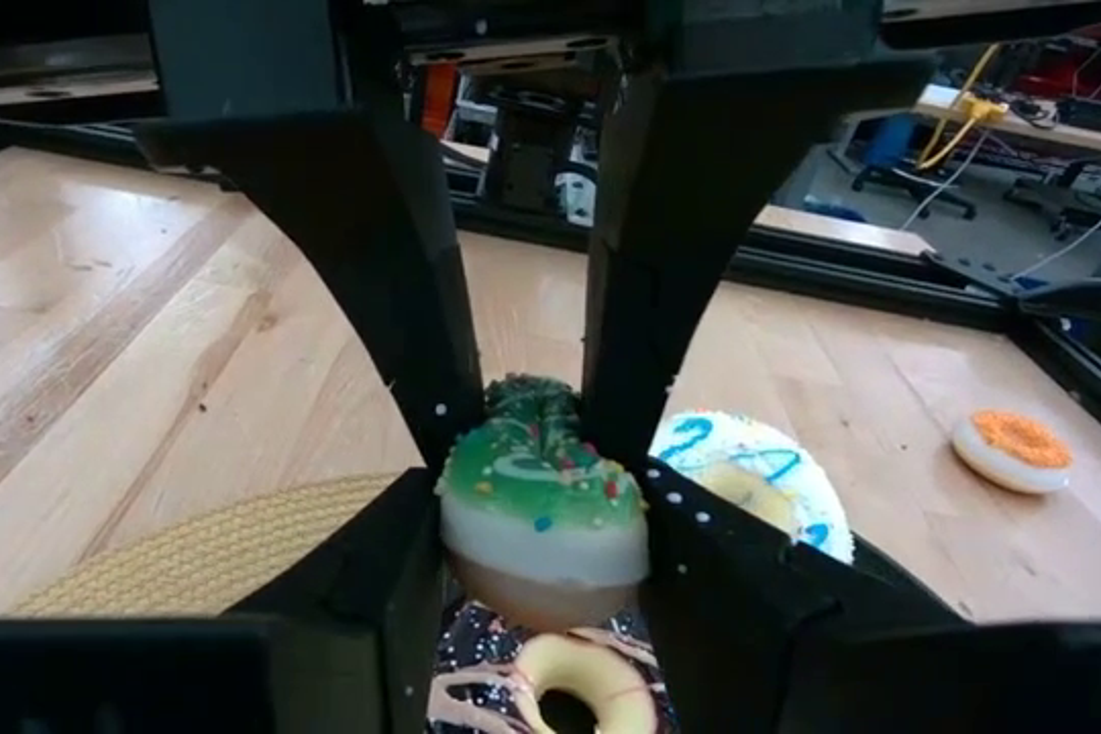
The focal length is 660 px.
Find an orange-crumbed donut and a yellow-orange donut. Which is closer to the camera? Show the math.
Orange-crumbed donut: pixel (1010, 431), depth ≈ 33.1 cm
Yellow-orange donut: pixel (561, 663), depth ≈ 17.4 cm
Comparison: 17.4 < 33.1
Closer: yellow-orange donut
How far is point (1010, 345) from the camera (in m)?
0.453
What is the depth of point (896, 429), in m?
0.349
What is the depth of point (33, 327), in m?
0.305
